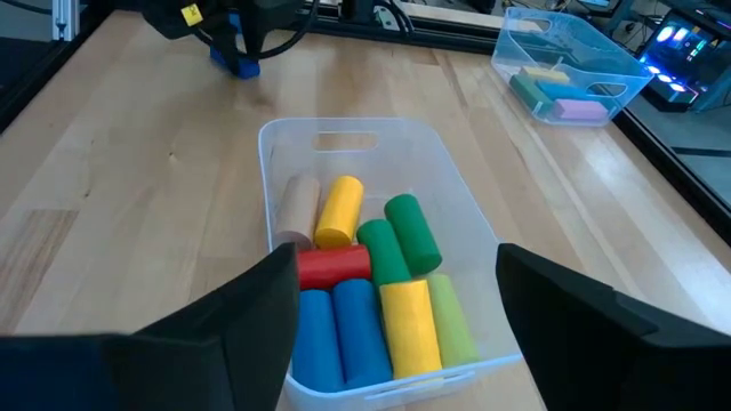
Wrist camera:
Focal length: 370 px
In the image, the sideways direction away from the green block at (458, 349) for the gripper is left.
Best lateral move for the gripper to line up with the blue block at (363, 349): left.
